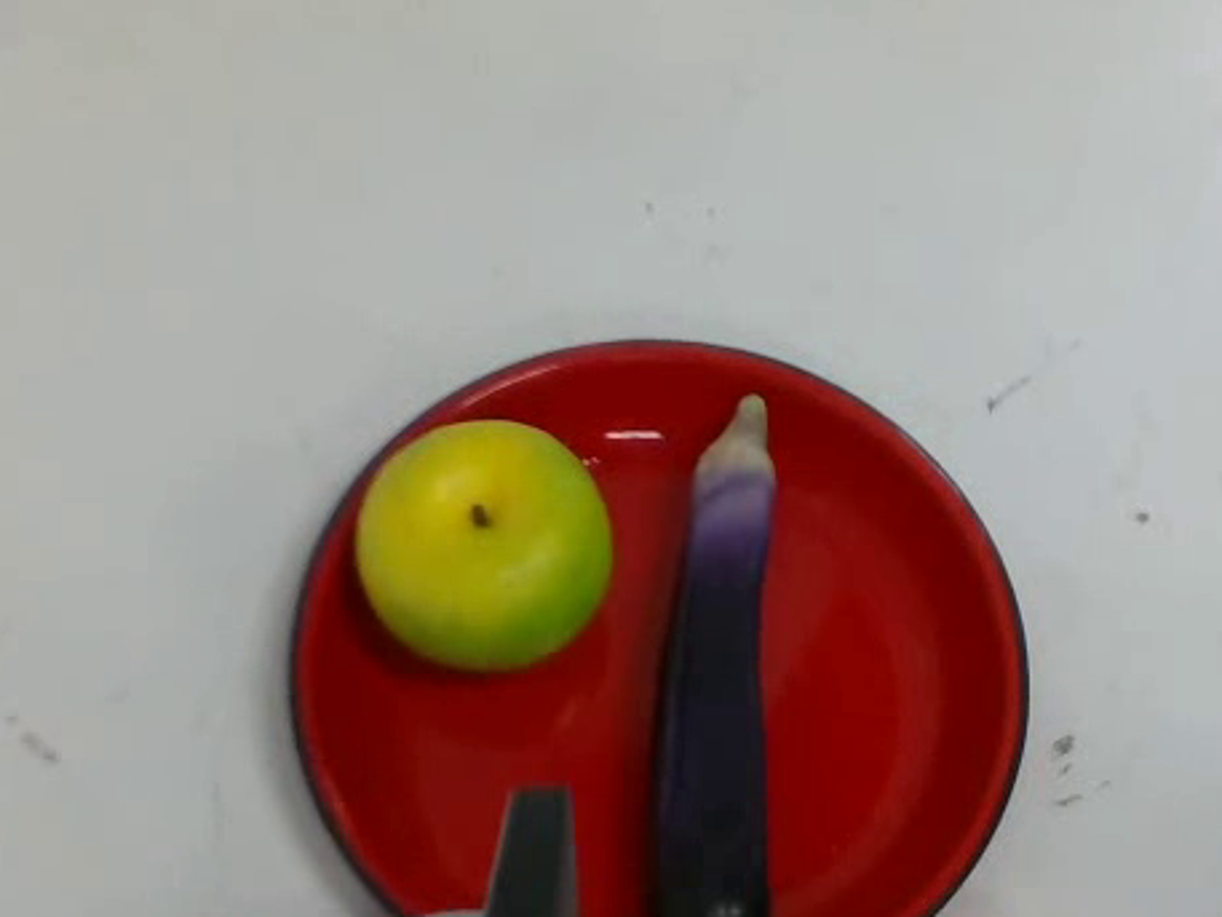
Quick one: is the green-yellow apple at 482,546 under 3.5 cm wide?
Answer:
No
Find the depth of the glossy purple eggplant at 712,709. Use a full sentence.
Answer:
The photo places the glossy purple eggplant at 712,709 at a depth of 50.8 cm.
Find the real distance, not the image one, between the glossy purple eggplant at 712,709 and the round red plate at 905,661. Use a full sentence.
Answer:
As the crow flies, the glossy purple eggplant at 712,709 to the round red plate at 905,661 is 8.7 cm.
